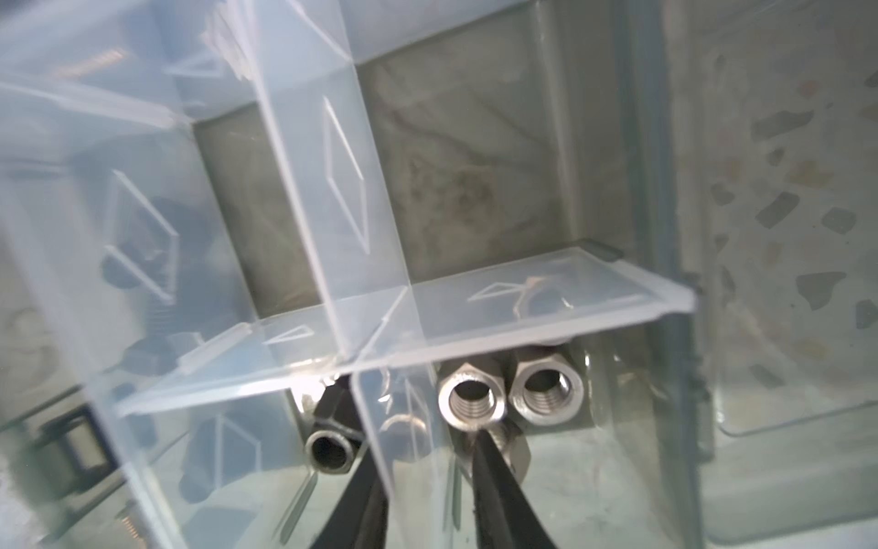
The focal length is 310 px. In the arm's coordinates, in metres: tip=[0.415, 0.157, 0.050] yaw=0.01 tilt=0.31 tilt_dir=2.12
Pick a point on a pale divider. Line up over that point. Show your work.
Pale divider: at (374, 427)
Where the gripper would land: (437, 412)
Error right in the picture ≈ -0.008 m
Error up in the picture ≈ 0.025 m (measured parallel to the ground, though from here the point appears below the landing spot)
Picture right, in the arm's axes = (cos(yaw), sin(yaw)) = (cos(0.01), sin(0.01)) = (1.000, 0.010)
Picture up, in the arm's axes = (-sin(yaw), cos(yaw)) = (-0.010, 1.000)
Move = error right * picture right + error up * picture up = -0.008 * (1.000, 0.010) + 0.025 * (-0.010, 1.000) = (-0.008, 0.025) m
Goal = tip + move = (0.415, 0.157) + (-0.008, 0.025) = (0.407, 0.182) m
Distance to move = sqrt((-0.008)^2 + 0.025^2) = 0.026 m
Lined up already (within 0.02 m)? 0.026 >= 0.02, so no
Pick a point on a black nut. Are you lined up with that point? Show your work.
Black nut: at (332, 447)
Where the gripper would land: (437, 412)
Error right in the picture ≈ -0.043 m
Error up in the picture ≈ -0.023 m
Picture right, in the arm's axes = (cos(yaw), sin(yaw)) = (cos(0.01), sin(0.01)) = (1.000, 0.010)
Picture up, in the arm's axes = (-sin(yaw), cos(yaw)) = (-0.010, 1.000)
Move = error right * picture right + error up * picture up = -0.043 * (1.000, 0.010) + (-0.023) * (-0.010, 1.000) = (-0.043, -0.023) m
Goal = tip + move = (0.415, 0.157) + (-0.043, -0.023) = (0.372, 0.134) m
Distance to move = sqrt((-0.043)^2 + (-0.023)^2) = 0.049 m
Lined up (within 0.02 m)? 0.049 >= 0.02, so no
